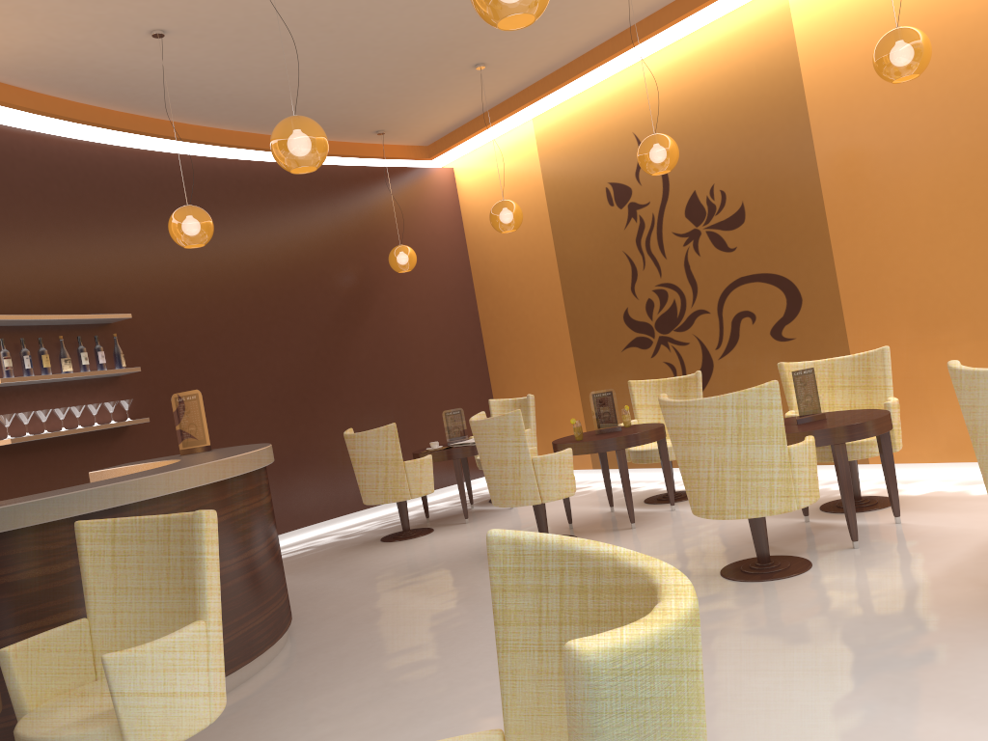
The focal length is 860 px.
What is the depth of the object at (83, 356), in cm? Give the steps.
Edges: (79, 335), (84, 372)
Physical size ≈ 28.7 cm
Size in pixels = √((84 - 79)² + (372 - 335)²) = 37 px
Distance from the camera = focal length · physical size / size in pixels = 860 · 28.7 / 37 = 667.1 cm
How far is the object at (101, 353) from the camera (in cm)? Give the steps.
Edges: (97, 336), (102, 370)
Physical size ≈ 27.8 cm
Size in pixels = √((102 - 97)² + (370 - 336)²) = 34 px
Distance from the camera = focal length · physical size / size in pixels = 860 · 27.8 / 34 = 703.2 cm
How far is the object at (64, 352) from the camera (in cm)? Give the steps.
Edges: (62, 336), (67, 373)
Physical size ≈ 28.4 cm
Size in pixels = √((67 - 62)² + (373 - 336)²) = 37 px
Distance from the camera = focal length · physical size / size in pixels = 860 · 28.4 / 37 = 660.1 cm
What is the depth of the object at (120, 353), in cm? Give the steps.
Edges: (116, 334), (119, 369)
Physical size ≈ 28.9 cm
Size in pixels = √((119 - 116)² + (369 - 334)²) = 35 px
Distance from the camera = focal length · physical size / size in pixels = 860 · 28.9 / 35 = 710.1 cm
